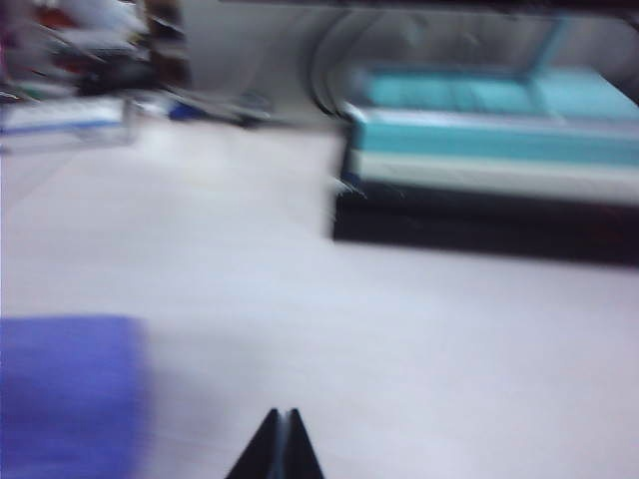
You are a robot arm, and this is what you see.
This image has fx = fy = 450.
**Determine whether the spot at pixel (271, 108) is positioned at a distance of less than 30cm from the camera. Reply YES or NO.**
NO

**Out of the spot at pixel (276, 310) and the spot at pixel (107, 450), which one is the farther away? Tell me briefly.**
The spot at pixel (276, 310) is the more distant one.

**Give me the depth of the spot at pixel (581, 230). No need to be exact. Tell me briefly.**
Close to 38cm.

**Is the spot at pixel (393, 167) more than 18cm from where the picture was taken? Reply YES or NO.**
YES

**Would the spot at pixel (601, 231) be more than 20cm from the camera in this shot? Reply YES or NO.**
YES

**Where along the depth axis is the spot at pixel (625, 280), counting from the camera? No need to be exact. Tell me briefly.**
Close to 38cm.

